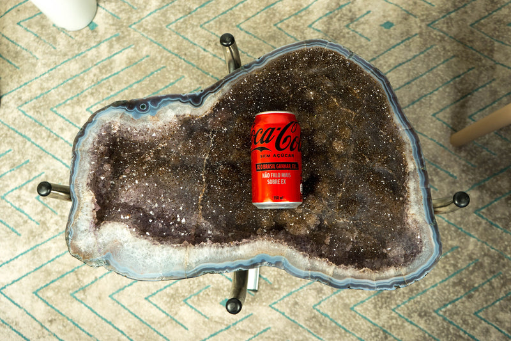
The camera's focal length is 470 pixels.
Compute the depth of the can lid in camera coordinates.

60.1 cm.

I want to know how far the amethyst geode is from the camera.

65.8 cm.

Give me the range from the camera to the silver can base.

60.0 cm.

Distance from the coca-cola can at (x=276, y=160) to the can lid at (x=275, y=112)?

6.2 cm.

